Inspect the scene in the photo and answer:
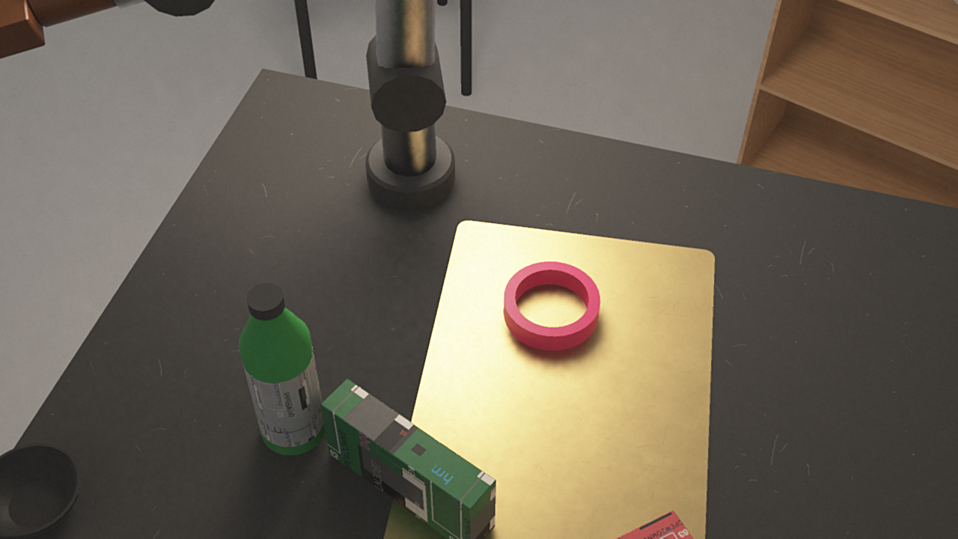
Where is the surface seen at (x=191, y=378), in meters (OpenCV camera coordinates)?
(-0.286, 0.108, 1.120)

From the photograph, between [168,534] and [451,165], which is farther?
[451,165]

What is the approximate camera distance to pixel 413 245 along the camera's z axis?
4.057 feet

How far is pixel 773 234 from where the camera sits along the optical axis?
4.098ft

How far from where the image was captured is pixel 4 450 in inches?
85.00

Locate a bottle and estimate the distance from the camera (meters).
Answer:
(281,373), 0.963 meters

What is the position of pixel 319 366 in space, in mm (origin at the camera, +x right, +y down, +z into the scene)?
(-159, 97, 1130)

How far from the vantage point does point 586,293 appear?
1.169 m

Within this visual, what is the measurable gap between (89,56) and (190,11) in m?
2.009

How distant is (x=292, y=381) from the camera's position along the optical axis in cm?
97.8

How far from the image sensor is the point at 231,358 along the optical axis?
113.6 centimetres

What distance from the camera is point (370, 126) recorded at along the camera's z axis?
136.2 cm

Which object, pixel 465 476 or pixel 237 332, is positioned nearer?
pixel 465 476

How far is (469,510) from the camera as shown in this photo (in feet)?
3.065

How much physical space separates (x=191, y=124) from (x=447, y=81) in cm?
64.6

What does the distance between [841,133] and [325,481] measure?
2011 millimetres

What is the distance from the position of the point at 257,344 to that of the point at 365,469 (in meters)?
0.166

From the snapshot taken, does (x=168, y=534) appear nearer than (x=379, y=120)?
Yes
